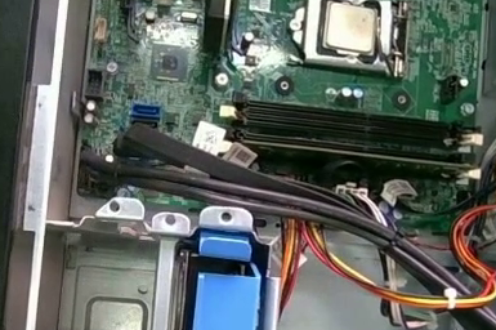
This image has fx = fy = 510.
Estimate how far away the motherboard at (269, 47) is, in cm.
32.0
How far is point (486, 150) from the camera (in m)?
0.325
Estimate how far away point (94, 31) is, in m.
0.305
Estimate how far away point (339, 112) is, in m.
0.309
